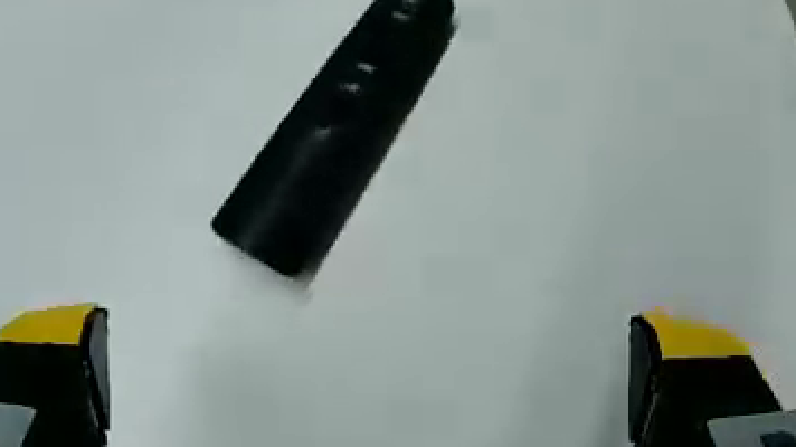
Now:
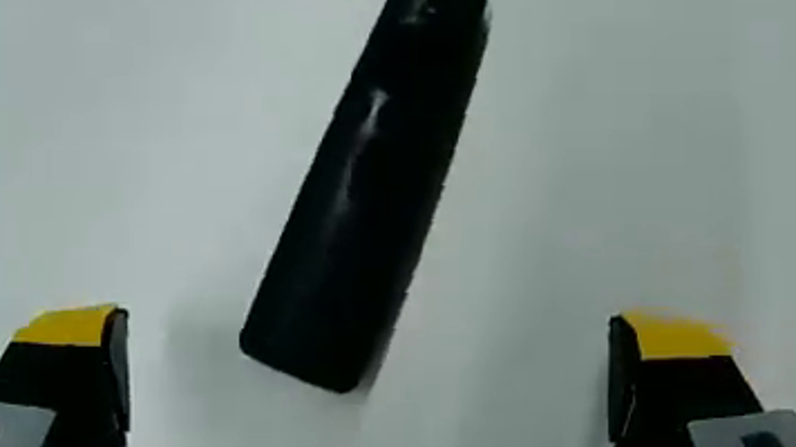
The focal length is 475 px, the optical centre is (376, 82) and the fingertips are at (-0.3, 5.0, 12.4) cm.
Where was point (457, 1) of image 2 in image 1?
[431, 5]
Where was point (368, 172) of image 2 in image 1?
[339, 118]
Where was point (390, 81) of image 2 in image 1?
[370, 56]
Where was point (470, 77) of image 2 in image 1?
[431, 65]
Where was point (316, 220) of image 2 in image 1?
[292, 145]
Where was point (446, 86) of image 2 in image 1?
[408, 68]
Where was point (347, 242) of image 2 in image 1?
[313, 162]
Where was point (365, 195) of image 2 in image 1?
[338, 133]
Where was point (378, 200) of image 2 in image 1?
[345, 140]
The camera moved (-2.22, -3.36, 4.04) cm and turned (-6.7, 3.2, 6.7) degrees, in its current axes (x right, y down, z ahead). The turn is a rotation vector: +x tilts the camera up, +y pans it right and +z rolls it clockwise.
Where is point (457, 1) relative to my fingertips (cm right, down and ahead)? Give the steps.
Match in image 1: (431, 5)
Lens distortion: small
With the camera's turn undone = (431, 5) rotated by (6.7, -3.2, -6.7) degrees = (393, -57)
Shift in x = 393 - 457 = -64 px
Pixels from centre = 393 - 376 = 17 px
Depth = (focal length * move right - pixels from centre * move ahead) / shift = (475 * (-2.22) - 17 * 4.04) / (-64) = (-1054.5 - 68.68) / (-64) = -1123.18 / (-64) = 17.5 cm
Right of the camera = (x - centre x) * depth / focal length = (457 - 376) * 17.5 / 475 = 3.0 cm
Down from the camera = (y - centre y) * depth / focal length = (1 - 82) * 17.5 / 475 = -3.0 cm
Offset = (right, down, depth) - fingertips = (3.0, -3.0, 17.5) - (-0.3, 5.0, 12.4) = (3.3, -8.0, 5.1) cm
Would the fingertips close on that exact spot? no
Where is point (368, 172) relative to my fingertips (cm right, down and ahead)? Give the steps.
Match in image 1: (339, 118)
Lens distortion: small
With the camera's turn undone = (339, 118) rotated by (6.7, -3.2, -6.7) degrees = (314, 68)
Shift in y = 68 - 172 = -104 px
Pixels from centre = 68 - 82 = -14 px
Depth = (focal length * move down - pixels from centre * move ahead) / shift = (475 * (-3.36) - (-14) * 4.04) / (-104) = (-1596 - (-56.56)) / (-104) = -1539.44 / (-104) = 14.8 cm
Right of the camera = (x - centre x) * depth / focal length = (368 - 376) * 14.8 / 475 = -0.2 cm
Down from the camera = (y - centre y) * depth / focal length = (172 - 82) * 14.8 / 475 = 2.8 cm
Offset = (right, down, depth) - fingertips = (-0.2, 2.8, 14.8) - (-0.3, 5.0, 12.4) = (0.1, -2.2, 2.4) cm
Would the fingertips close on that exact spot? no
